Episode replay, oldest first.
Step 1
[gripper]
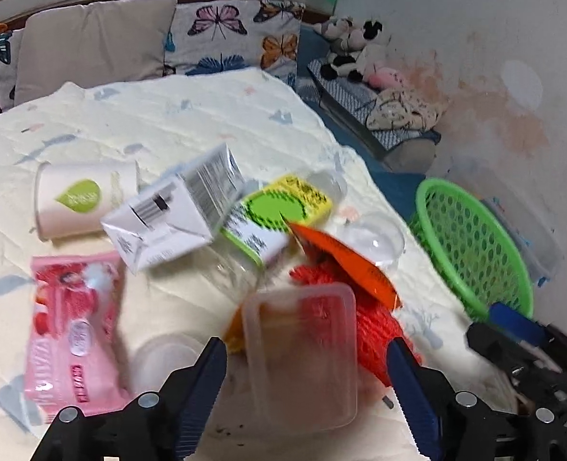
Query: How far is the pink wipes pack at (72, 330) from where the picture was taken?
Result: roughly 12.8 cm
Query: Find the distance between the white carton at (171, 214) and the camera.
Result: roughly 15.0 cm
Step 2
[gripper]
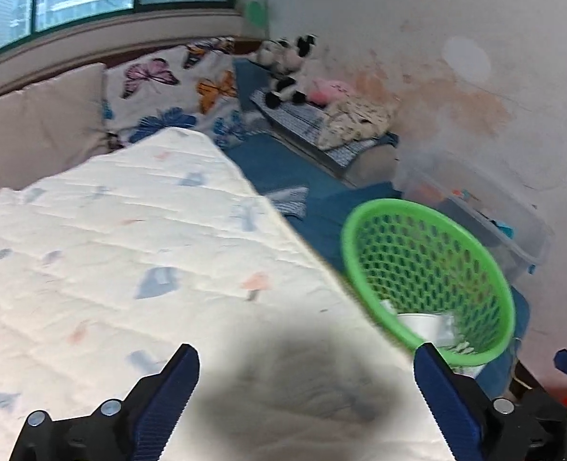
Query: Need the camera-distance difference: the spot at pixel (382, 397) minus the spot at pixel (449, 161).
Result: roughly -66.3 cm
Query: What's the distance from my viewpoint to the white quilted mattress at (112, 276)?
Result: roughly 26.7 cm
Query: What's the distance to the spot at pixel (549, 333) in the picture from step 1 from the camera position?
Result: roughly 14.7 cm
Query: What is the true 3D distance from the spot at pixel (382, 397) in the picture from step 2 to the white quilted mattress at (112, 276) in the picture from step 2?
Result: roughly 28.1 cm
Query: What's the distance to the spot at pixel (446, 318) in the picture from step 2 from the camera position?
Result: roughly 36.4 cm
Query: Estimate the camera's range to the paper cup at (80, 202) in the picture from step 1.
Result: roughly 17.2 cm
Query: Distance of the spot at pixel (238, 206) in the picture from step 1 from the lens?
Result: roughly 21.3 cm
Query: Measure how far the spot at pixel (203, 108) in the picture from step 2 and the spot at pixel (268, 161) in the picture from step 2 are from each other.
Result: roughly 34.2 cm
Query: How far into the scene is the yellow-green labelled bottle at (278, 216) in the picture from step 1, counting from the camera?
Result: roughly 21.5 cm
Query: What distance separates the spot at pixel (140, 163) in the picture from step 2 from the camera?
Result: roughly 44.4 cm
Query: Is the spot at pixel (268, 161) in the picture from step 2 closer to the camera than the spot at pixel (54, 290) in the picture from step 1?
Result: no
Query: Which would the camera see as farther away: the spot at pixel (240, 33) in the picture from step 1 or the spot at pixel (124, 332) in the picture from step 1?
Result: the spot at pixel (240, 33) in the picture from step 1
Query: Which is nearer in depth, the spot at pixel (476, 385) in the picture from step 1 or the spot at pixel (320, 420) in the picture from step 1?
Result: the spot at pixel (320, 420) in the picture from step 1
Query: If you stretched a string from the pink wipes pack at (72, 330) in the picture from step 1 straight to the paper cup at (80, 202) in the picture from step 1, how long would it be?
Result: roughly 8.9 cm
